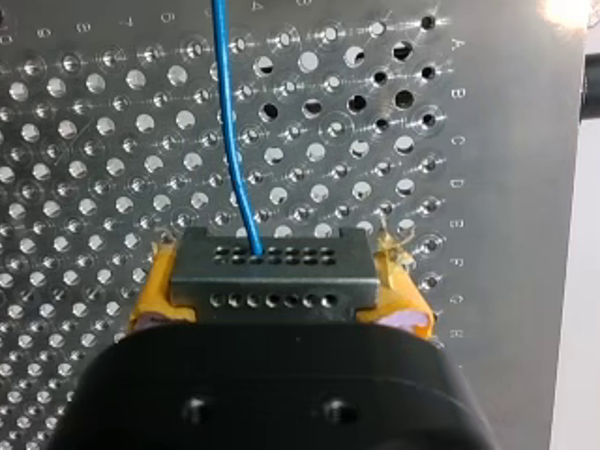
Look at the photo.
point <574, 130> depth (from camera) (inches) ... 11
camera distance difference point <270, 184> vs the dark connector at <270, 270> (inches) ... 7
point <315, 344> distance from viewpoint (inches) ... 3
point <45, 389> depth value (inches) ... 13
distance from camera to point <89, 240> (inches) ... 12
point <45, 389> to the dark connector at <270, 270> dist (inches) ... 11
